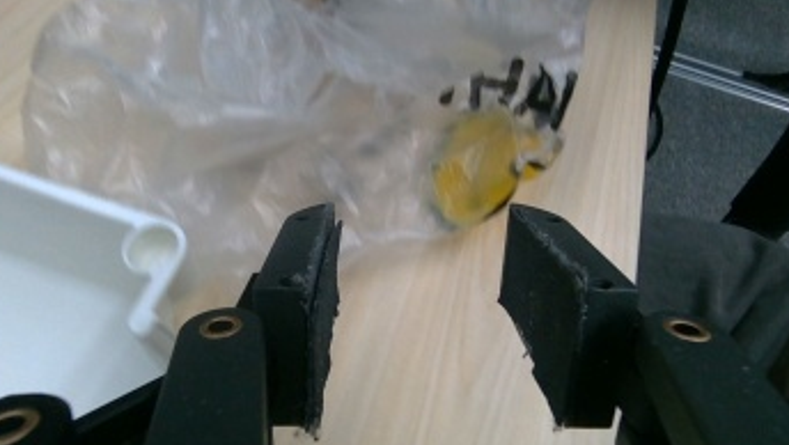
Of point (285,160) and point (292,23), point (292,23) is higher.
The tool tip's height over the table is 5 inches.
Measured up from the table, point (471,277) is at 0 inches.
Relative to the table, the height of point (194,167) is 2 inches.
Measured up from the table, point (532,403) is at 0 inches.
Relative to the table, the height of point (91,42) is 3 inches.
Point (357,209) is 1 inch above the table.
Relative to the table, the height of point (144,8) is 3 inches.
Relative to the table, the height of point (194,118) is 3 inches.
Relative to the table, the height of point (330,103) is 3 inches.
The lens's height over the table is 9 inches.
